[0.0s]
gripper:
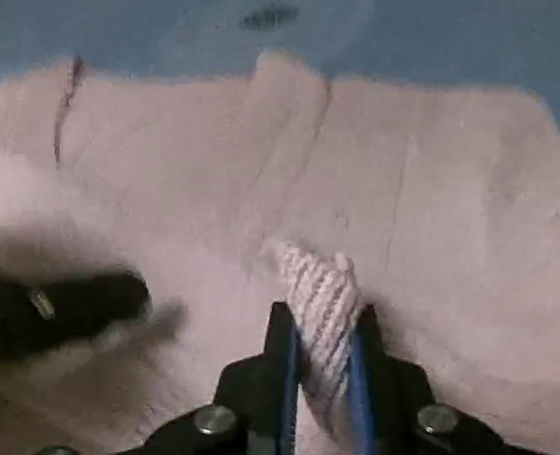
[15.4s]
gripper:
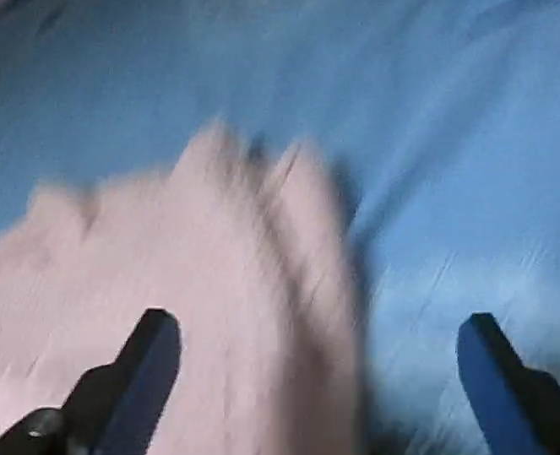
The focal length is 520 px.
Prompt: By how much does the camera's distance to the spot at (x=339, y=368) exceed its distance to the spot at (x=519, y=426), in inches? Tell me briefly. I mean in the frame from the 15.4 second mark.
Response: About 4.5 inches further away.

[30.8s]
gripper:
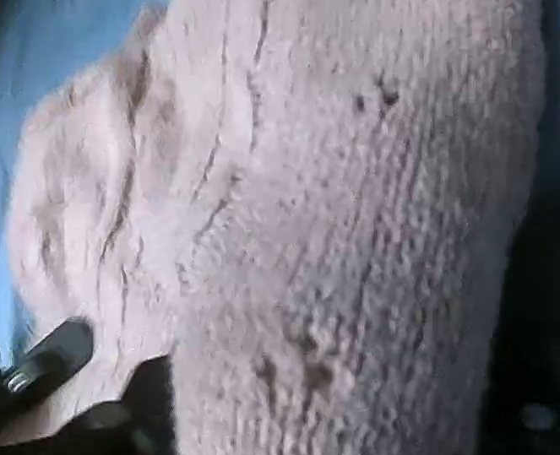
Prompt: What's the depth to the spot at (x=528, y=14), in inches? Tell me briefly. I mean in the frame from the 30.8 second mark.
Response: Somewhere near 3.2 inches.

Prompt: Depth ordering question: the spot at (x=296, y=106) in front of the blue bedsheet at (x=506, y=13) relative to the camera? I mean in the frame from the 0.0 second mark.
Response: yes

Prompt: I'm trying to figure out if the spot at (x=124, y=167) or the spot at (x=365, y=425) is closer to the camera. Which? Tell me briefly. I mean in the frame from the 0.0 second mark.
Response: the spot at (x=365, y=425)

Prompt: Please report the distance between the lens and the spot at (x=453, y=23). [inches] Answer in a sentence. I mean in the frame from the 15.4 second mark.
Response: It's roughly 10.5 inches from the lens.

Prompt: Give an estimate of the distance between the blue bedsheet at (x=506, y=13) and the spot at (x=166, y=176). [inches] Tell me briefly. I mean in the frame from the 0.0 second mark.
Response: Somewhere around 11.5 inches.

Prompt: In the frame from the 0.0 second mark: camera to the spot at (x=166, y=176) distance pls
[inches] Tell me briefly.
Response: 9.6 inches, roughly.

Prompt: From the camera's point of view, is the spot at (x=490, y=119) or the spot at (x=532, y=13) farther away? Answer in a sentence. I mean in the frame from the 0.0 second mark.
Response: The spot at (x=532, y=13) is the farther one.

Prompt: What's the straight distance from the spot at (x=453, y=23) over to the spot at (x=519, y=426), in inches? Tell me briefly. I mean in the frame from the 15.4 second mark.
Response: About 9.8 inches apart.

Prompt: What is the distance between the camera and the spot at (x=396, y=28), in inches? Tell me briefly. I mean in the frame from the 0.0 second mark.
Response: 14.2 inches or so.

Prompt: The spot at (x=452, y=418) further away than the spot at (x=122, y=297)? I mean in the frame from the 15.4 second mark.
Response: no

